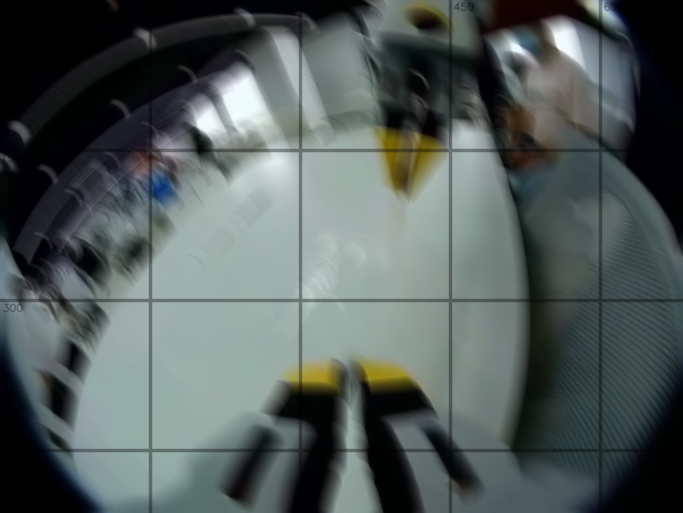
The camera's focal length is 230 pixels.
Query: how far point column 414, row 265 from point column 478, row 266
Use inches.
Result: 3.2 inches
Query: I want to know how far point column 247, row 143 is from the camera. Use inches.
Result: 105.2 inches
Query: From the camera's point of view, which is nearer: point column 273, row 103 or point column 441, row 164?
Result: Point column 441, row 164
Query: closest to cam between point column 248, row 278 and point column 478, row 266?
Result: Point column 478, row 266
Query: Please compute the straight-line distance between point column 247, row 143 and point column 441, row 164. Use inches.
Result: 123.3 inches
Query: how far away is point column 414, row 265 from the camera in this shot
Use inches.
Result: 10.9 inches
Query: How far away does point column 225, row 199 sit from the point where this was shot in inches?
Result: 29.3 inches
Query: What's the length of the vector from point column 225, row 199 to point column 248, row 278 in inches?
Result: 21.6 inches
